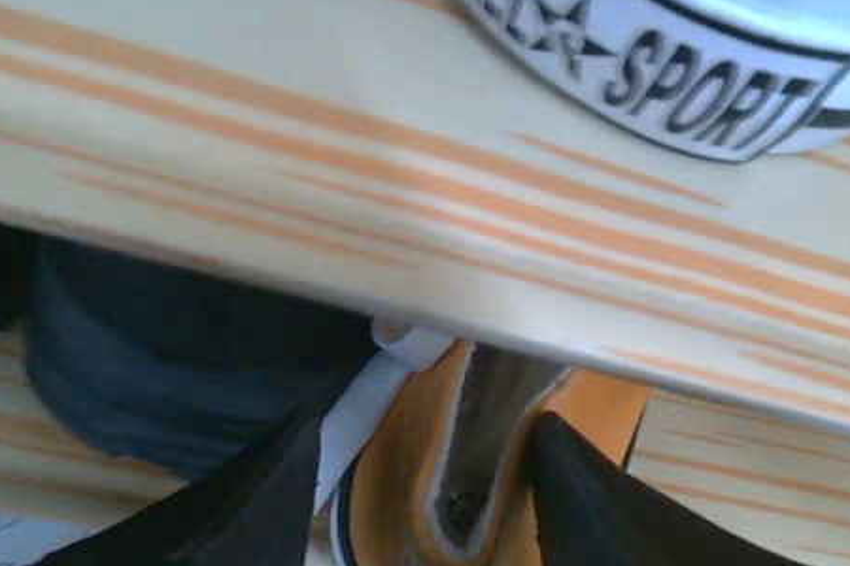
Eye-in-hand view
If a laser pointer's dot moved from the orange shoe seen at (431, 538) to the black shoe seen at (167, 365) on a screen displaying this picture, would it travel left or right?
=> left
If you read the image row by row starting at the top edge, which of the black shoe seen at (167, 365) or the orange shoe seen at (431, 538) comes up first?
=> the black shoe
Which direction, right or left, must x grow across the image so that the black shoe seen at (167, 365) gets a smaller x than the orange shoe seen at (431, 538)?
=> right
